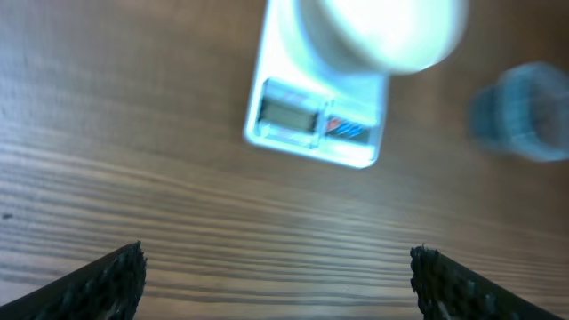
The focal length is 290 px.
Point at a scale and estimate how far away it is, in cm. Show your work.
Position in the image: (316, 111)
Opposite edges: (308, 156), (332, 26)
Size in the image = sqrt((332 - 308)^2 + (156 - 26)^2) = 132 px
Physical size: about 12.3 cm
Depth = focal length * physical size / size in the image = 290 * 12.3 / 132 = 27.0 cm
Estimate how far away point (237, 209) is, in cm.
27.3
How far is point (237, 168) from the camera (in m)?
0.28
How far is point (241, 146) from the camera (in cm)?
27.8
